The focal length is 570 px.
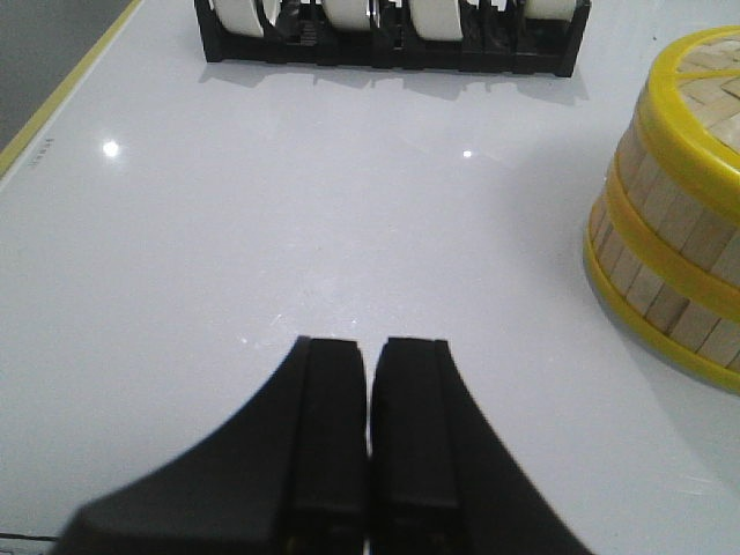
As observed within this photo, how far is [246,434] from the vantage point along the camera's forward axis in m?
0.08

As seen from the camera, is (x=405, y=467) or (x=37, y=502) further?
(x=37, y=502)

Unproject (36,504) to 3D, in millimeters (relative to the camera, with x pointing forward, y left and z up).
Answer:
(304, 178, -135)

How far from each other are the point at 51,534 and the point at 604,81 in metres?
0.61

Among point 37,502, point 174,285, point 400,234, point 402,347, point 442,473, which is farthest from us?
point 400,234

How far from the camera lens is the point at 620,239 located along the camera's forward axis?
37.4 cm

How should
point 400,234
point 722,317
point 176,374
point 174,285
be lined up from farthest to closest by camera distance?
1. point 400,234
2. point 174,285
3. point 176,374
4. point 722,317

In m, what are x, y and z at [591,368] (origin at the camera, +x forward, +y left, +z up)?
(0.365, -0.141, -0.074)

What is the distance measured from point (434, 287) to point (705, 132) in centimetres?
18.9

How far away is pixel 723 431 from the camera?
336 millimetres

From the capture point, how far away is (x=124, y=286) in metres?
0.41

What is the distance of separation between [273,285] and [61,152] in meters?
0.26

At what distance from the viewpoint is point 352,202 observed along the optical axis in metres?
0.47

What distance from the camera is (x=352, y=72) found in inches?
24.31

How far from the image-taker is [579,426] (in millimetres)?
339

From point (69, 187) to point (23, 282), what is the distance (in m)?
0.10

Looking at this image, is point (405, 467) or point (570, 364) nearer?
point (405, 467)

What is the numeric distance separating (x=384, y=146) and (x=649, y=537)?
0.36 meters

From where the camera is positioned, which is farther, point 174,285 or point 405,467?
point 174,285

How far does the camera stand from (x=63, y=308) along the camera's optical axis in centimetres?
39.5

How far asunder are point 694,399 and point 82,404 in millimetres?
372

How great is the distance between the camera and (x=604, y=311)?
39.6cm

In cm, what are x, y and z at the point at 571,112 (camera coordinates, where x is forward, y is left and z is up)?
(56.8, -20.0, 13.9)
